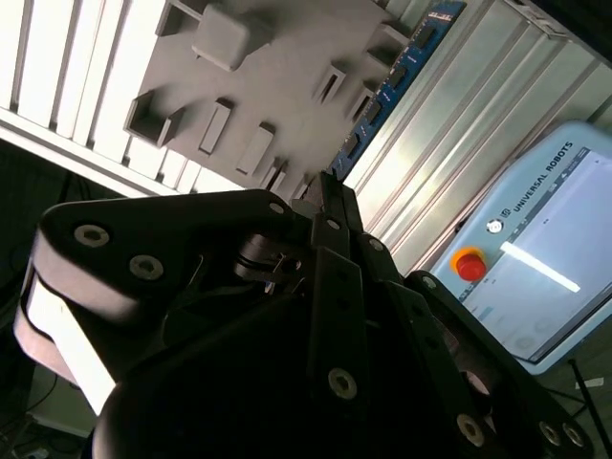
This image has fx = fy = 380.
the red stop button located at <470, 267> width (real): 1.1in
distance camera to the red stop button located at <470, 267>: 15.8in
